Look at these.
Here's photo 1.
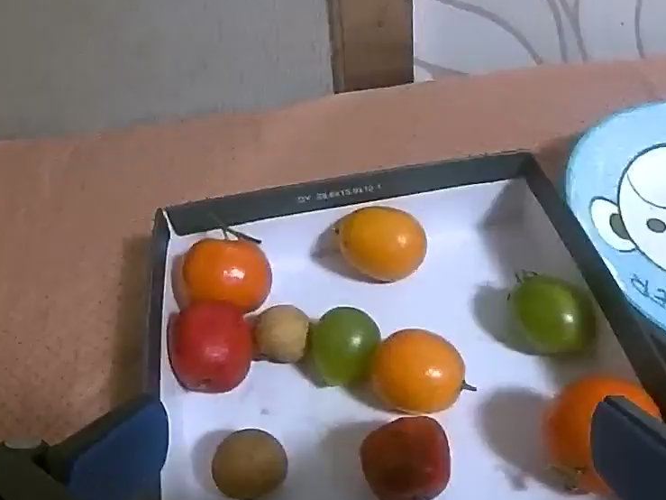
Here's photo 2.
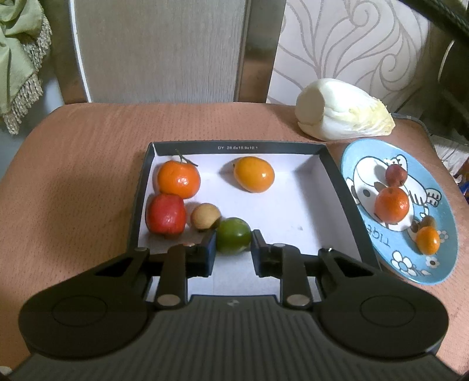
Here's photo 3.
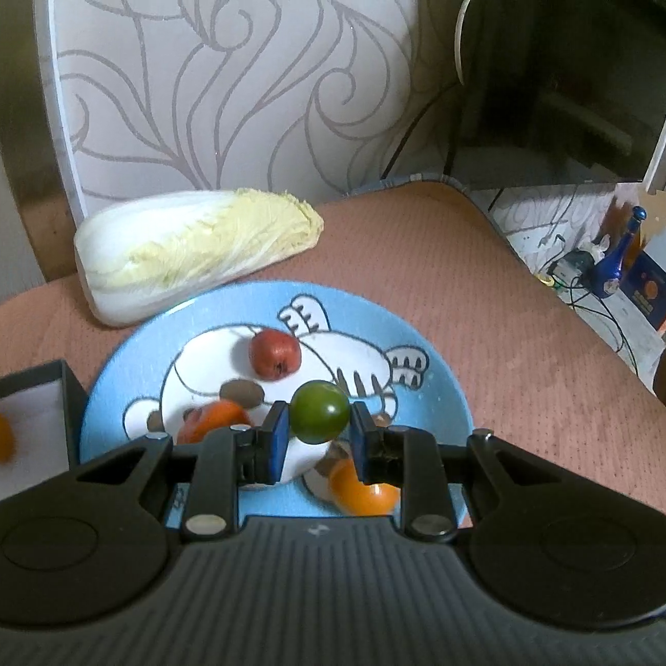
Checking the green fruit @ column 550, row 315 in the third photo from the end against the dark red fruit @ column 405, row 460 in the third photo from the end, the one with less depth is the dark red fruit.
